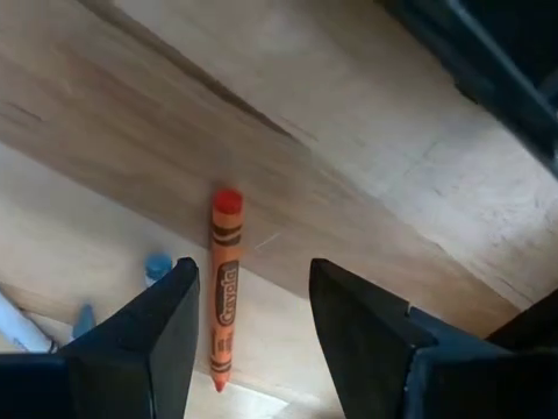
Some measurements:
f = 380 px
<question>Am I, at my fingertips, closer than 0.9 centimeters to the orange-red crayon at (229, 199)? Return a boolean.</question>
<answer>false</answer>
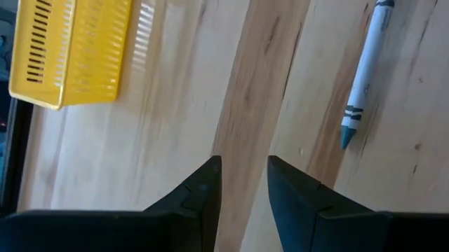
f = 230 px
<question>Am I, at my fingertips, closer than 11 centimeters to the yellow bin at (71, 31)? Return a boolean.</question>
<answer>false</answer>
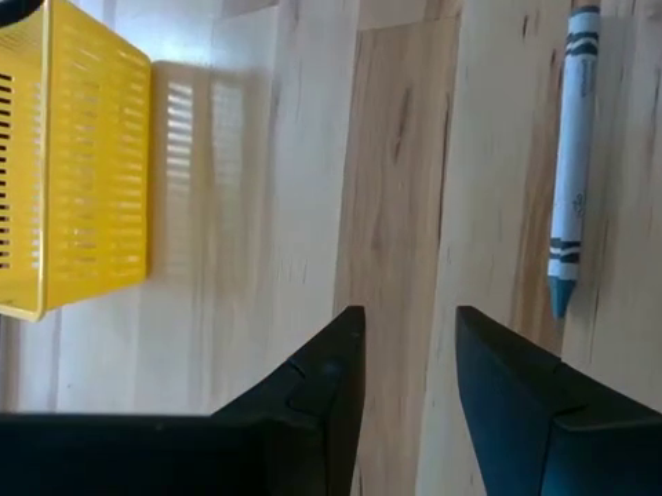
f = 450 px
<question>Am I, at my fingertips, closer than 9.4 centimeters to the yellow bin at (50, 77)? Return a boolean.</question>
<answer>false</answer>
